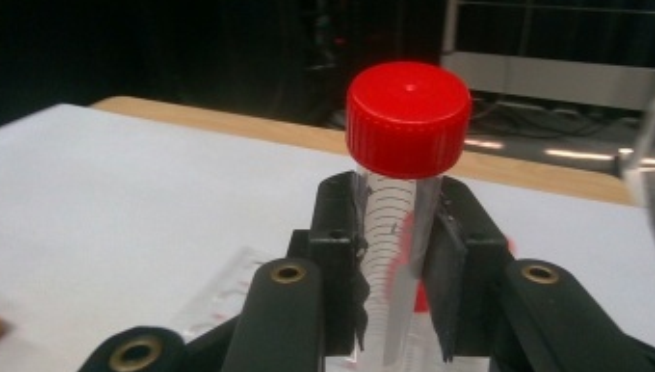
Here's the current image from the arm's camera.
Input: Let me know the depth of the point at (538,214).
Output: 38.5 centimetres
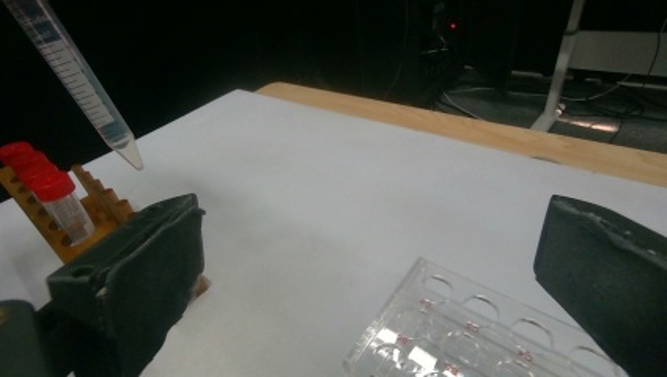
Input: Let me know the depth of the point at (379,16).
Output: 142.5 centimetres
